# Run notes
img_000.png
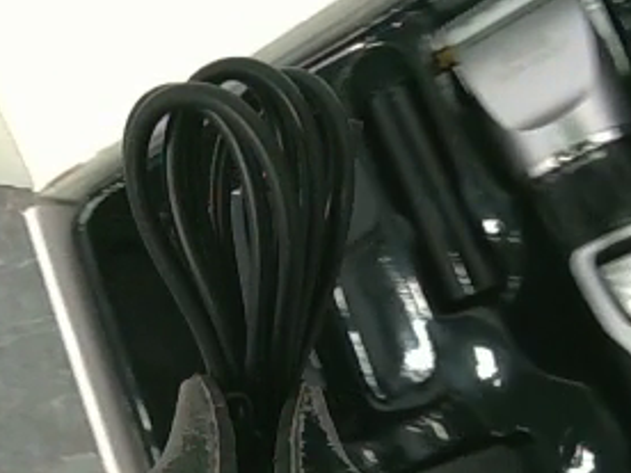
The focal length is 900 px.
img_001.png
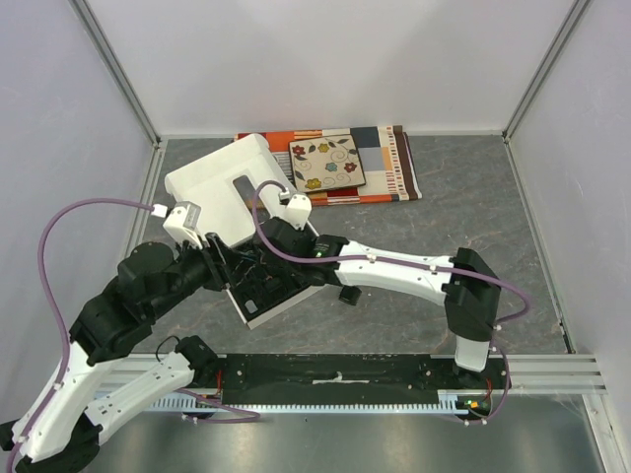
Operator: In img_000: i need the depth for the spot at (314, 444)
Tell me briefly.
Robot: 111 millimetres, roughly.
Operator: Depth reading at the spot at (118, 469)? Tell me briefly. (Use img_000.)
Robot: 285 millimetres.
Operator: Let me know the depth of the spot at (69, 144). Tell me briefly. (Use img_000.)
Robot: 299 millimetres or so.
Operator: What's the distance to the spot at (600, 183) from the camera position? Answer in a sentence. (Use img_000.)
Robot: It's roughly 237 millimetres from the lens.
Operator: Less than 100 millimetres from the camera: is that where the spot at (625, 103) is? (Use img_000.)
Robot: Nope.
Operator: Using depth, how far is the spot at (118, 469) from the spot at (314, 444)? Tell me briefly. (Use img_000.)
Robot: Looks like 192 millimetres.
